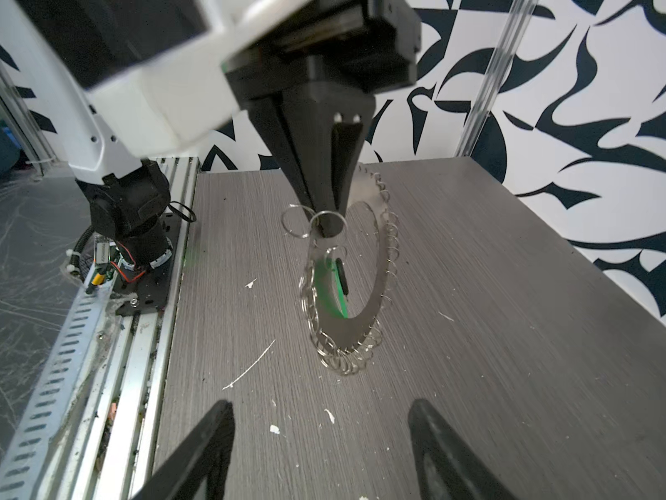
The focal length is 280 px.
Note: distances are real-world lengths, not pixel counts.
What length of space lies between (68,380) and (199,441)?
1.168ft

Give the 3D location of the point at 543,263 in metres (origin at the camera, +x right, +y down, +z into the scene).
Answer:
(0.375, 0.024, 0.512)

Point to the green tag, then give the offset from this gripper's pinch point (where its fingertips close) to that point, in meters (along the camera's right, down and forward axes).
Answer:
[326, 281], offset (0.000, -0.033, 0.083)

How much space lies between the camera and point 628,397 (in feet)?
1.165

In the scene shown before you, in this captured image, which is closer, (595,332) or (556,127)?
(595,332)

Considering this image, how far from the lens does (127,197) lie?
323mm

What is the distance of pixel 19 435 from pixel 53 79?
0.321 metres

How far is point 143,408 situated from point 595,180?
0.793 meters

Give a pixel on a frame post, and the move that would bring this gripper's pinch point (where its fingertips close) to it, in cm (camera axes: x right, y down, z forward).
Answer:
[487,78], offset (38.8, -45.1, 62.1)

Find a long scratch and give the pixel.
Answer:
(251, 363)

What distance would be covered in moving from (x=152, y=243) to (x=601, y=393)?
615 millimetres

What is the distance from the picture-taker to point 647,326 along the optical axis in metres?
0.437

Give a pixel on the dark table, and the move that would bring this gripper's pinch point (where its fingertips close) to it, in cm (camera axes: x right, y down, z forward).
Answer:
(504, 346), offset (23.6, 7.1, 29.1)

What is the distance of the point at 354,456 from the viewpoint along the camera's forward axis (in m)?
0.281

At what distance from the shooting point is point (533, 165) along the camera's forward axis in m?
0.651

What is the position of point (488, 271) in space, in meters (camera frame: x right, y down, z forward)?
(0.263, 0.035, 0.482)

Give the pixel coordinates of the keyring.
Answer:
(378, 277)

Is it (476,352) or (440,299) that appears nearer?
(476,352)

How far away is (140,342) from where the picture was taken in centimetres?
34.0

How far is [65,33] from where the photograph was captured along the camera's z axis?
64 millimetres

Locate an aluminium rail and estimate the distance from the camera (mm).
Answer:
(135,367), 319 mm

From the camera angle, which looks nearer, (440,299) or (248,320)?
(248,320)

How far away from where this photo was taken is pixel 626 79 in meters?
0.489
